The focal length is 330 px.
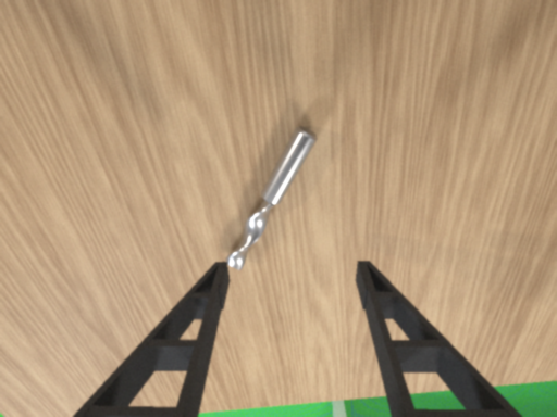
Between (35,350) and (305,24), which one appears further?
(35,350)

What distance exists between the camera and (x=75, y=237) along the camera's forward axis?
162 mm

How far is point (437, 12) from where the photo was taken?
0.382 ft

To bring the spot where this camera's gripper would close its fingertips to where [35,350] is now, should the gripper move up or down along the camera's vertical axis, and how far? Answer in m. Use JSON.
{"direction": "down", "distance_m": 0.065}

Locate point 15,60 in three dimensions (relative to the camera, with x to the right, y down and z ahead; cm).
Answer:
(-9.5, -5.4, 12.1)

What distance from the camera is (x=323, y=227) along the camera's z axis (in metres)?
0.164

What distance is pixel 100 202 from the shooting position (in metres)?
0.153

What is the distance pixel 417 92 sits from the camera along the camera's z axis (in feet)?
0.429

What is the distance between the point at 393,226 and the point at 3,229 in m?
0.188

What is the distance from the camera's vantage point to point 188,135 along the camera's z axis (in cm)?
13.7

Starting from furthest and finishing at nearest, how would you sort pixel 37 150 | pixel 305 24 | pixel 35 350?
pixel 35 350 → pixel 37 150 → pixel 305 24

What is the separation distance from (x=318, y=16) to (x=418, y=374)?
23.2 centimetres

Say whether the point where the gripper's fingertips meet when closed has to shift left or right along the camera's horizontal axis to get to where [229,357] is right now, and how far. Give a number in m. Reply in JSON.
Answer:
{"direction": "left", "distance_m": 0.037}

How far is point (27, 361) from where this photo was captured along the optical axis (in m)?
0.212

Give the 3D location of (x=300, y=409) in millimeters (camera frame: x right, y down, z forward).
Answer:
(117, 1058, 1742)

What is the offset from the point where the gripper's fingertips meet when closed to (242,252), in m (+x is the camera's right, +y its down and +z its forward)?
(-0.022, -0.002, 0.039)

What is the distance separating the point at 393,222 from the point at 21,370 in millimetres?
251

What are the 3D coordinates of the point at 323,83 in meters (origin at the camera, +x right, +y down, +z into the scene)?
(0.017, -0.048, 0.128)

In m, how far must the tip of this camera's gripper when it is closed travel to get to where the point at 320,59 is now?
0.079

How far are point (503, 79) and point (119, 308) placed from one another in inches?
8.53

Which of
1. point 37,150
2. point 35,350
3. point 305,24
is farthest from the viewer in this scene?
point 35,350

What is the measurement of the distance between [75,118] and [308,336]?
0.556 feet

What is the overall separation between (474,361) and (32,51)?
0.964 feet

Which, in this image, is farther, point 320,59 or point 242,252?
point 242,252

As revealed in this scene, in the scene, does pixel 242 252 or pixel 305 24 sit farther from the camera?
pixel 242 252

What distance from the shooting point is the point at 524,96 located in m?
0.133

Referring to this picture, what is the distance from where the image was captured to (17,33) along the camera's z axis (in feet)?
0.381
